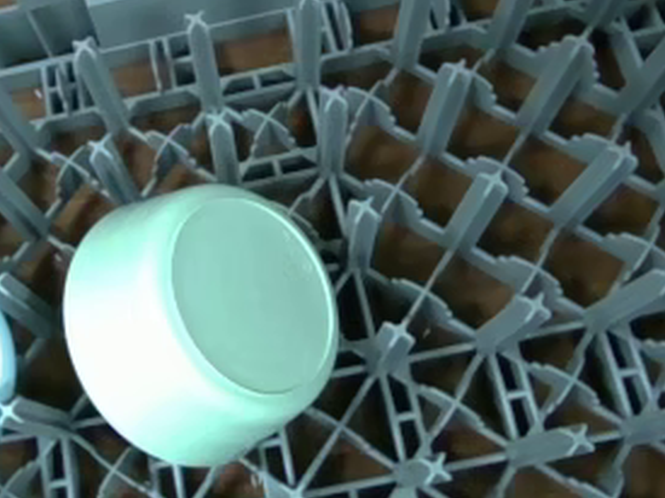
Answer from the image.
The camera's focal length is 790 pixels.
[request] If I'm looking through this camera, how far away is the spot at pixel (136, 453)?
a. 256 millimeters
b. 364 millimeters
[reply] b.
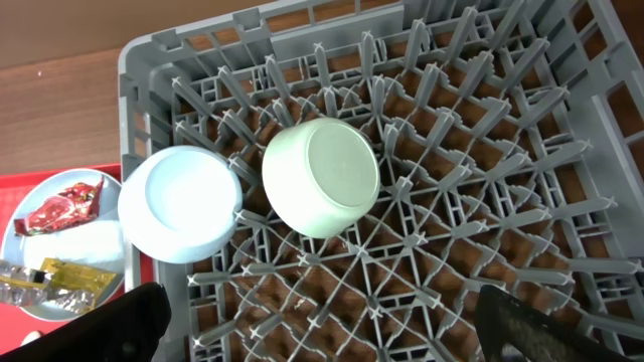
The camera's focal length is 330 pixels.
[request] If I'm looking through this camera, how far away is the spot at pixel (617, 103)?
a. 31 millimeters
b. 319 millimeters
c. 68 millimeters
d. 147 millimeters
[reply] b.
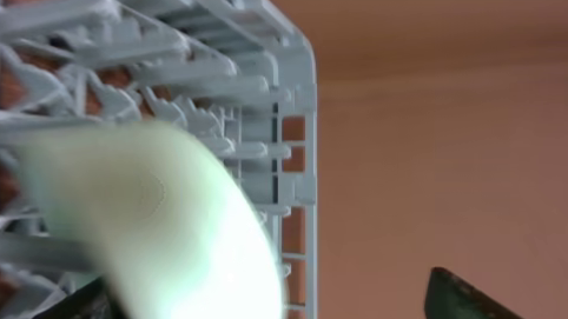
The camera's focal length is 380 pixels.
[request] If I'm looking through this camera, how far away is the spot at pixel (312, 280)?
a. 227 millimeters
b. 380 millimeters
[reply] b.
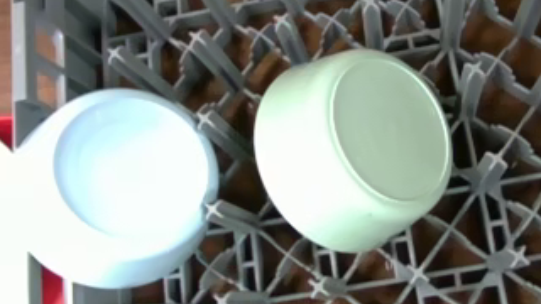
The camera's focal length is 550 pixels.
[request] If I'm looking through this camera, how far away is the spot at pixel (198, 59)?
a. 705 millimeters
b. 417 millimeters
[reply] b.
